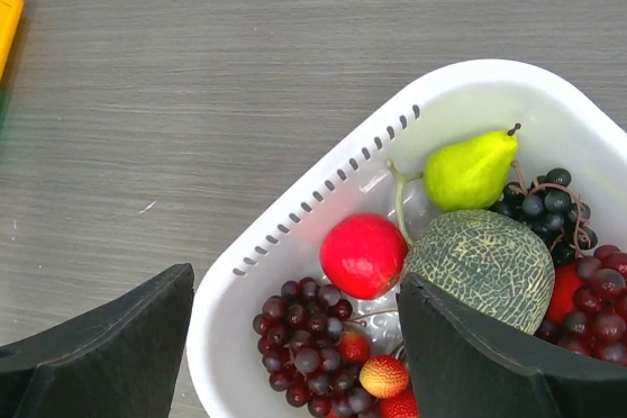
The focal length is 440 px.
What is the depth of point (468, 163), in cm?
37.0
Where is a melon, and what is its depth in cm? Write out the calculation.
Pixel: (478, 254)
Opposite edges: (425, 232), (552, 292)
Size in the image = √((552 − 425)² + (292 − 232)²) = 140 px
Real size ≈ 10.0 cm
Depth = focal length × real size / size in the image = 440 × 10.0 / 140 = 31.4 cm
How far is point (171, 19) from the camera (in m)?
0.536
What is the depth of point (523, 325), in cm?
31.5
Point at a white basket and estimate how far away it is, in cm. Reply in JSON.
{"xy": [461, 101], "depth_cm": 32.6}
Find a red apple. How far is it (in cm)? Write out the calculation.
Pixel: (363, 251)
Opposite edges: (335, 284), (395, 225)
Size in the image = √((395 − 335)² + (284 − 225)²) = 84 px
Real size ≈ 7.5 cm
Depth = focal length × real size / size in the image = 440 × 7.5 / 84 = 39.3 cm
